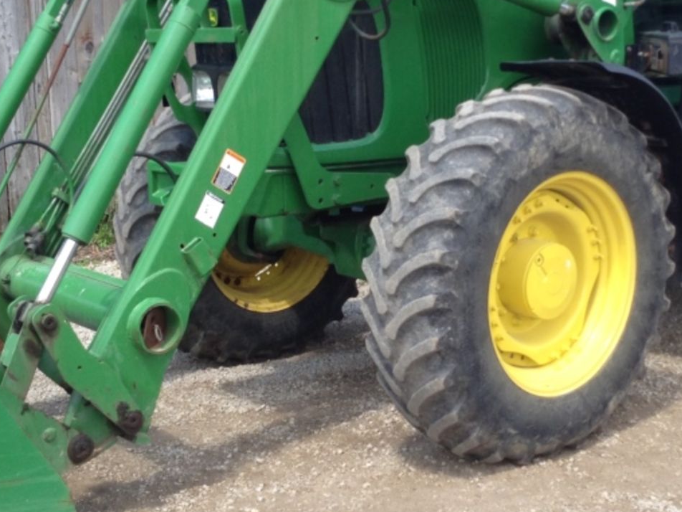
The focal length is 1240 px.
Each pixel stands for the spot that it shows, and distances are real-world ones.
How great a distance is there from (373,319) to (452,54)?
1.31m

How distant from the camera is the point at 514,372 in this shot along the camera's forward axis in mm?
4007

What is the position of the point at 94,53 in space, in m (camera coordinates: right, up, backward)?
(-1.84, 1.51, -9.20)

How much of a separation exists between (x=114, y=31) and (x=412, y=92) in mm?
1107

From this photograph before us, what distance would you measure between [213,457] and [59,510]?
1263 millimetres

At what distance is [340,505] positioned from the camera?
12.3 ft

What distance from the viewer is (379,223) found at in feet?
12.3

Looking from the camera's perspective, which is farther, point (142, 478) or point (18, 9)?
point (18, 9)

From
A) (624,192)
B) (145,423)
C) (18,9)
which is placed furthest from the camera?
(18,9)

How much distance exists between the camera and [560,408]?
3985 mm

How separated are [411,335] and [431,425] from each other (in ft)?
0.97

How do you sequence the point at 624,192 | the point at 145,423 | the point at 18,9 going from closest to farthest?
the point at 145,423, the point at 624,192, the point at 18,9

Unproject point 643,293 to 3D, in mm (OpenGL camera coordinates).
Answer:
(1020, -126, -4191)

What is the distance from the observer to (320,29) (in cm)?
376

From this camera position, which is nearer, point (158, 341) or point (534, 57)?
point (158, 341)

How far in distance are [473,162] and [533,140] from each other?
0.74 ft

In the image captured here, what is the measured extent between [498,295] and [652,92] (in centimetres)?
88

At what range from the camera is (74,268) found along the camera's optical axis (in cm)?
402

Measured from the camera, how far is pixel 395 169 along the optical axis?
15.4ft

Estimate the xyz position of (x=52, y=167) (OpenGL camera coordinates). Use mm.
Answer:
(-989, 304, -4241)

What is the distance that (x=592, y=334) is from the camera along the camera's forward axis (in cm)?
422

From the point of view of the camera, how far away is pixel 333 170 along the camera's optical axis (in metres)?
4.58
